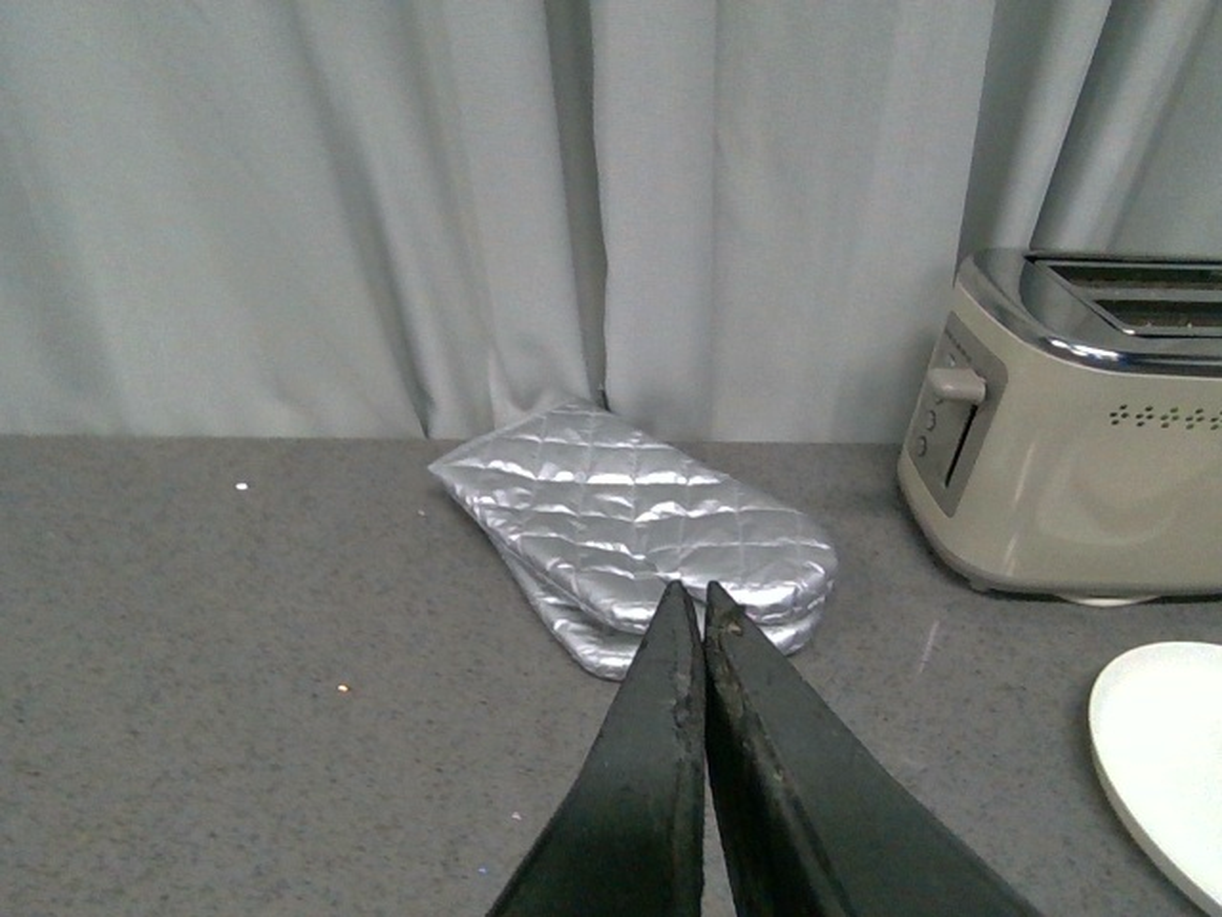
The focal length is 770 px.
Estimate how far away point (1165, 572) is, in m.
0.474
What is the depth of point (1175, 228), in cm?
57.5
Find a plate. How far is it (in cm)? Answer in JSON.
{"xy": [1156, 702], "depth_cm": 42.0}
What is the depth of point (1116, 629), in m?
0.485
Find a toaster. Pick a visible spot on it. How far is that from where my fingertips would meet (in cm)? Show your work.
Where the fingertips would meet: at (687, 608), depth ≈ 10.2 cm
Toaster: at (1062, 447), depth ≈ 42.5 cm
Ahead = object depth - fingertip depth = 42.5 - 10.2 = 32.3 cm
Right of the fingertips ≈ 24.3 cm
Down from the fingertips ≈ -3.1 cm
Total distance = sqrt(ahead^2 + right^2 + down^2) = sqrt(32.3^2 + 24.3^2 + (-3.1)^2) = 40.5 cm
